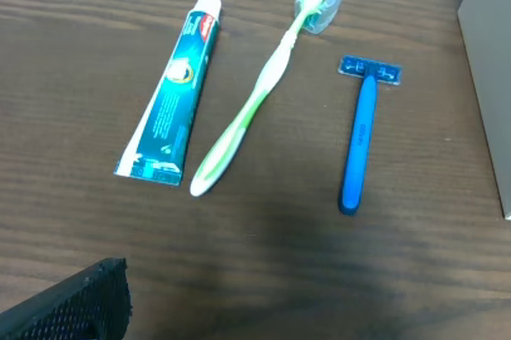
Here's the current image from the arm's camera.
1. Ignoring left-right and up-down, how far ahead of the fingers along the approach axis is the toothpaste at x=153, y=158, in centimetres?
about 12.0 cm
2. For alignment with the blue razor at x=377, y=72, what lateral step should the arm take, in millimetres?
42 mm to the right
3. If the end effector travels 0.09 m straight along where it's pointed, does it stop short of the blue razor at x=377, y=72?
yes
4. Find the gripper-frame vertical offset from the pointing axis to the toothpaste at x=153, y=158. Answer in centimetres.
3.5 cm down
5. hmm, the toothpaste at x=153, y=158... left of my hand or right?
left
